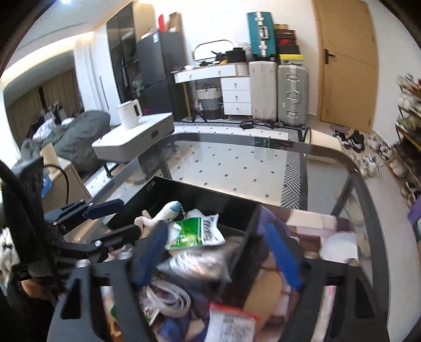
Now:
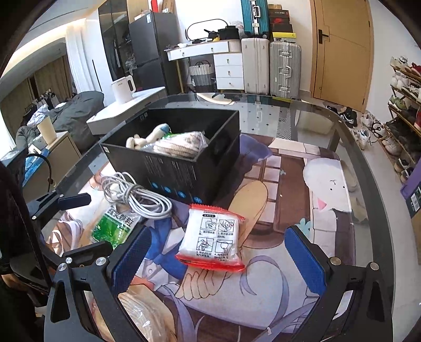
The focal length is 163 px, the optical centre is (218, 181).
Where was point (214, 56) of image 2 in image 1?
[221, 80]
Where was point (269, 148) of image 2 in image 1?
[286, 226]
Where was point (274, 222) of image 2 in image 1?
[286, 314]
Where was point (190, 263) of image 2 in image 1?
out of view
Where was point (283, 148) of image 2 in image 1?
[300, 225]
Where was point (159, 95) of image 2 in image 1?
[166, 123]
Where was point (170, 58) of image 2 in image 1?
[176, 81]
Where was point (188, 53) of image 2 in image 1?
[195, 76]
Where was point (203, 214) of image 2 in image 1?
[223, 319]
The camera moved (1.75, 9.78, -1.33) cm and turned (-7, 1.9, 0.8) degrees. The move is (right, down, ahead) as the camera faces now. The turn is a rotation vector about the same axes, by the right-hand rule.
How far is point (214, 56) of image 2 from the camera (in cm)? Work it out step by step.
Same point in image 1: (221, 80)
Lens distortion: too large to triangulate
Depth by eye ≈ 147.4 cm
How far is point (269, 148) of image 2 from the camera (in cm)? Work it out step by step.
Same point in image 1: (286, 226)
Lens distortion: too large to triangulate
Depth by eye ≈ 26.3 cm
